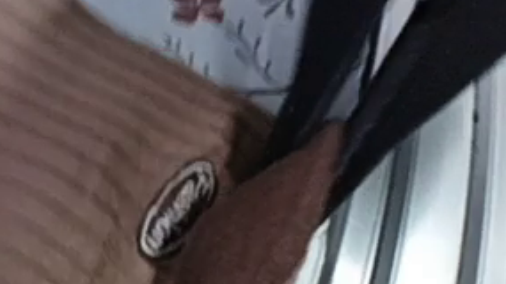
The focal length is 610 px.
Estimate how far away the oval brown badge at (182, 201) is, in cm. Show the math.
Real size ≈ 2.7 cm
Edge pixels: (146, 254), (210, 162)
Apparent size = √((210 − 146)² + (254 − 162)²) = 112 px
Distance = focal length × real size ÷ apparent size = 610 × 2.7 ÷ 112 = 14.7 cm
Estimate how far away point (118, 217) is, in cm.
13.6
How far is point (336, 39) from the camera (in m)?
0.121
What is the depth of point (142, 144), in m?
0.146
